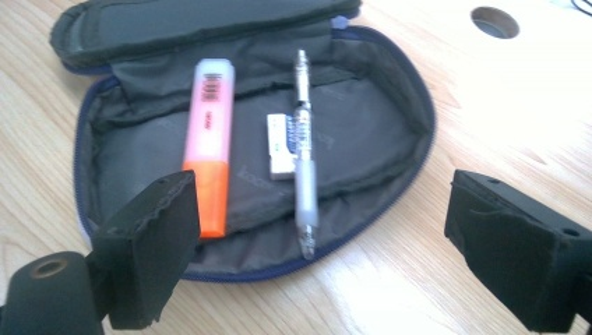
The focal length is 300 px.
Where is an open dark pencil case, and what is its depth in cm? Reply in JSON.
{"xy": [363, 112], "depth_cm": 21.6}
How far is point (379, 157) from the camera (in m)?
0.195
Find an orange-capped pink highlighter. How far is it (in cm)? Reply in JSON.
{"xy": [208, 140], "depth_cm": 17.2}
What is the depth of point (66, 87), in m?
0.213
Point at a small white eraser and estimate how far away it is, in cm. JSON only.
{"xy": [279, 143], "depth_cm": 18.7}
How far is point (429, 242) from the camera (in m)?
0.186
